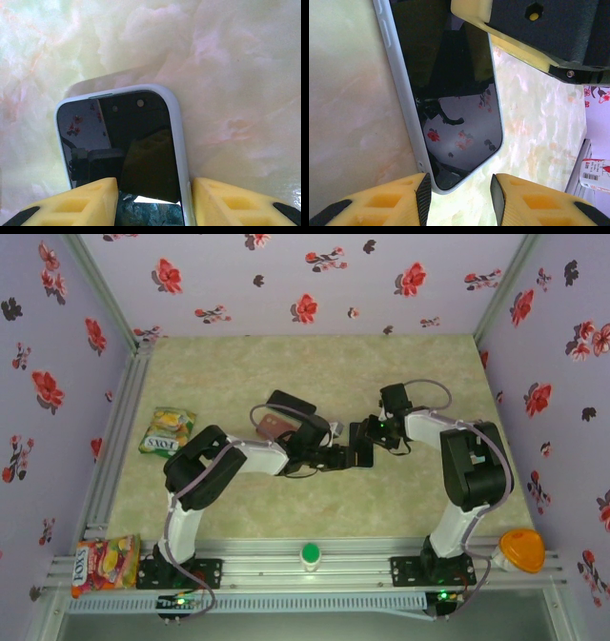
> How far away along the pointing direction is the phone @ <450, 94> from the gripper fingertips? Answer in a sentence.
The phone @ <450, 94> is 2.6 centimetres ahead.
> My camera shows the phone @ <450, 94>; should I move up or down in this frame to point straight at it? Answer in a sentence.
That's a move up.
